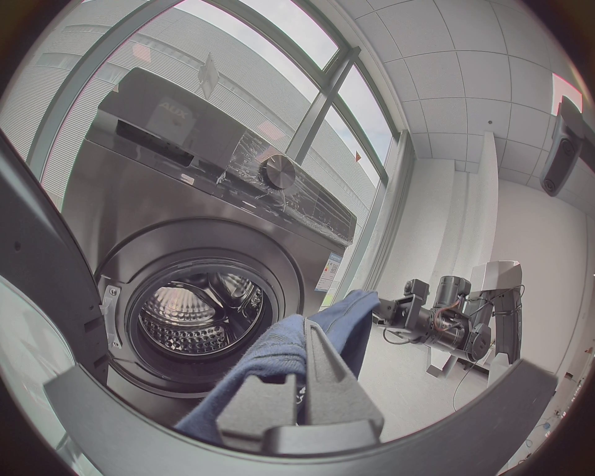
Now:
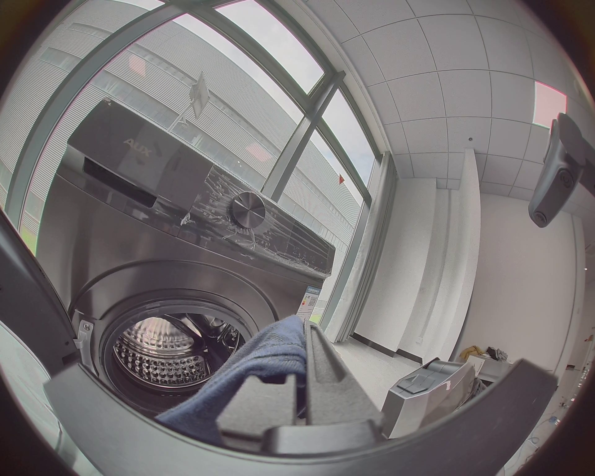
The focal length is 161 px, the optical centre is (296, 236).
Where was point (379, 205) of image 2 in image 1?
[396, 184]
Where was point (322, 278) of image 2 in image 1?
[344, 245]
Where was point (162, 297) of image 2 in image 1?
[194, 256]
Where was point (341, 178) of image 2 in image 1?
[358, 156]
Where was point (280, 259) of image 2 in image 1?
[307, 223]
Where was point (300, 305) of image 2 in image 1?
[323, 271]
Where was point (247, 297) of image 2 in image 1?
[275, 258]
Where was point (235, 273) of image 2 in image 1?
[265, 233]
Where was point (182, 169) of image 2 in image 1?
[217, 131]
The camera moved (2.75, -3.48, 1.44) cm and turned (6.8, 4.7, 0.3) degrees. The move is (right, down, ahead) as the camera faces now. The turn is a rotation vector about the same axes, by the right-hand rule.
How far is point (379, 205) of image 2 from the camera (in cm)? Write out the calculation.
In image 1: (396, 184)
Lens distortion: too large to triangulate
Depth ≈ 184.2 cm
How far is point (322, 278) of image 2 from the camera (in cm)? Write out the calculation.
In image 1: (344, 245)
Lens distortion: small
Corrected for the turn = (344, 245) rotated by (-6.8, -4.7, -0.3) degrees = (331, 264)
Shift in y = 264 - 278 = -14 px
Pixels from centre = 264 - 236 = 28 px
Depth = (focal length · move down - pixels from centre · move ahead) / shift = (161 · (-3.48) - 28 · 1.44) / (-14) = (-560.28 - 40.32) / (-14) = -600.6 / (-14) = 42.9 cm
